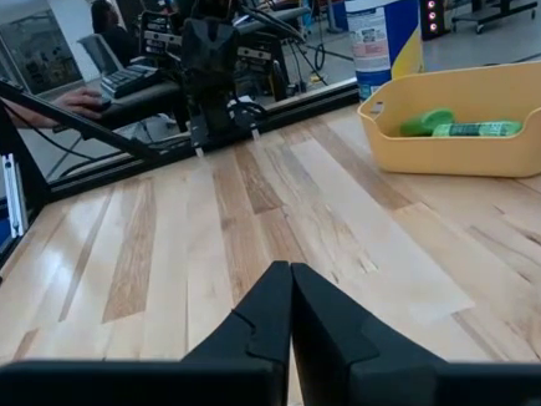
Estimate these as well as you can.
Query: Compare the depth of the spot at pixel column 265, row 131 and the spot at pixel column 177, row 201; which is closer to the camera?
Result: The spot at pixel column 177, row 201
Query: does the camera sit more than 70 centimeters from the spot at pixel column 428, row 75
Yes or no?
Result: No
Query: The spot at pixel column 123, row 80 to the spot at pixel column 368, row 277, how far, in centimeters?
Result: 108.9 centimeters
